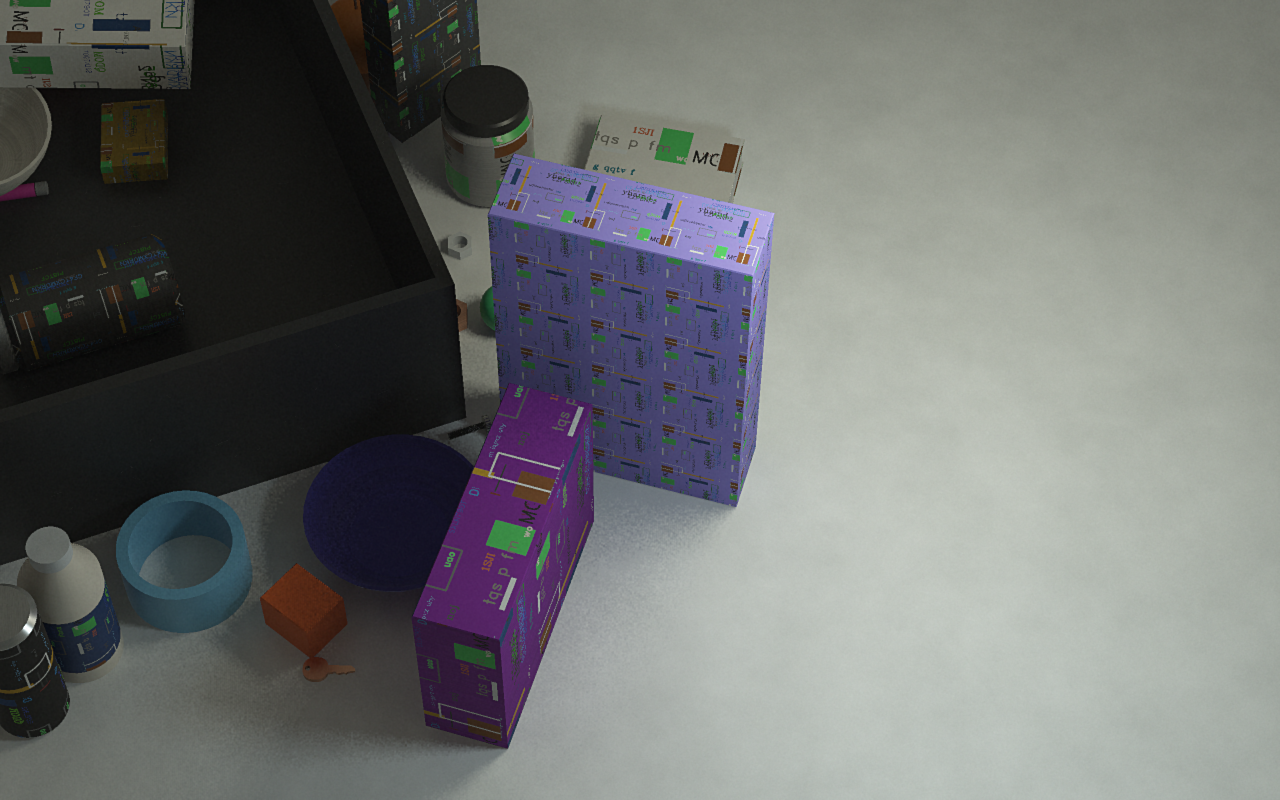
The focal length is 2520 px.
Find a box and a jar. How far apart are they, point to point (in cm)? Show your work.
Box: at (636, 318), depth ≈ 176.4 cm
Jar: at (484, 130), depth ≈ 201.0 cm
Offset across the image ≈ 19.9 cm
Depth offset = 201.0 − 176.4 = 24.6 cm
Total distance = √(offset across the image² + depth offset²) = √(19.9² + 24.6²) = 31.6 cm
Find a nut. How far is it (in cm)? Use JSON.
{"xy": [460, 240], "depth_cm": 206.5}
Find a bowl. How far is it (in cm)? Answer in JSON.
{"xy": [385, 510], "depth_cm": 191.4}
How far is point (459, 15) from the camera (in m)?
2.075
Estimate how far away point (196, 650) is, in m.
1.847
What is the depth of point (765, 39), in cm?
220.2
